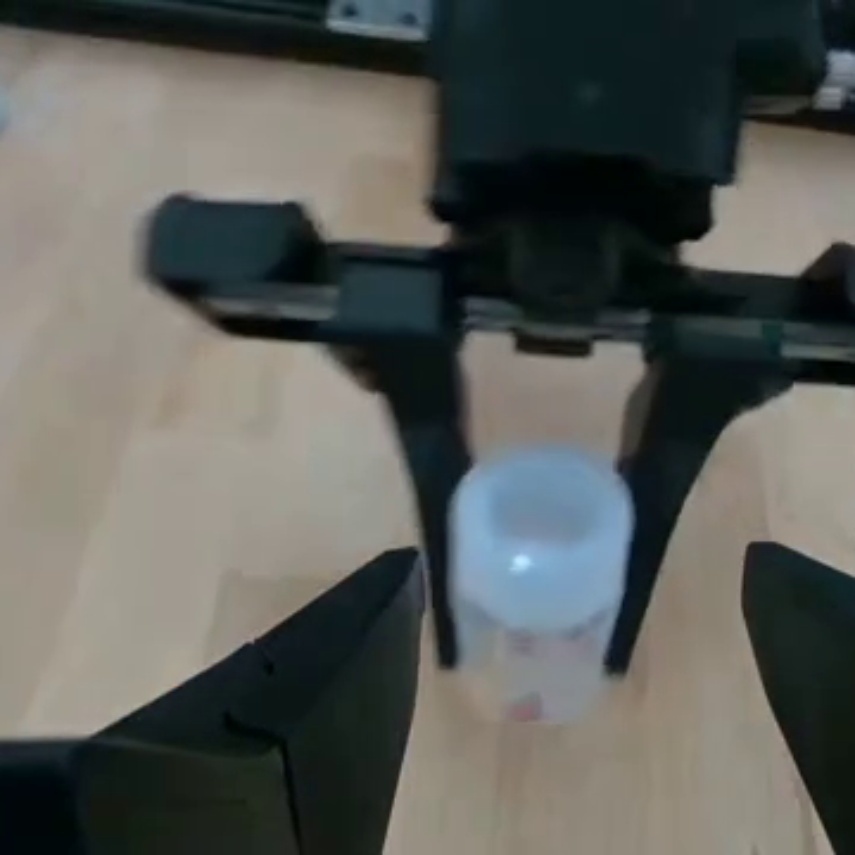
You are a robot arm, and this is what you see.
1. What gripper opening do I need for the small white bottle at column 542, row 511, in centimeters?
I'd estimate 3.3 cm.
